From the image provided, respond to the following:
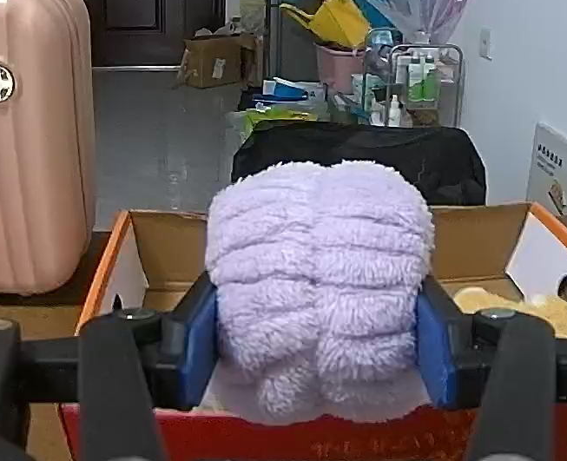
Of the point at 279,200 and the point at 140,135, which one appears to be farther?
the point at 140,135

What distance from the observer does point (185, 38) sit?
4.582 meters

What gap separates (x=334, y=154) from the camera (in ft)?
4.176

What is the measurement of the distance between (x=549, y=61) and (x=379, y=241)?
150.7 cm

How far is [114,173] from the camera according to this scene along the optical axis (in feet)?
9.476

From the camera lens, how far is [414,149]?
124.1 centimetres

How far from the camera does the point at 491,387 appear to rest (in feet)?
0.275

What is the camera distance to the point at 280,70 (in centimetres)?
306.2

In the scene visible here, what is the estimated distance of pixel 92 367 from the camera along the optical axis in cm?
9.0

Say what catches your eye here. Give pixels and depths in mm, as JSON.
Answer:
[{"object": "fluffy purple cloth", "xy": [319, 284], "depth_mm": 136}, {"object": "cardboard box", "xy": [550, 249], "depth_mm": 466}]

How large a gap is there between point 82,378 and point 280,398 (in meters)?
0.059

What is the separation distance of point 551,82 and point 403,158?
50.2 centimetres

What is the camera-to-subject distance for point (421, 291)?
13.7 centimetres

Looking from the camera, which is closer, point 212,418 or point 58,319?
point 212,418

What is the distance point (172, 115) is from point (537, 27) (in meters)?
2.521

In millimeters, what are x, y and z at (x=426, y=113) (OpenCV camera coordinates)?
(480, -388, 2117)

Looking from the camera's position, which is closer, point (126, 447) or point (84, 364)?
point (126, 447)

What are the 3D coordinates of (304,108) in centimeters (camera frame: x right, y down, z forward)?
(8.9, -52.4, 275.8)
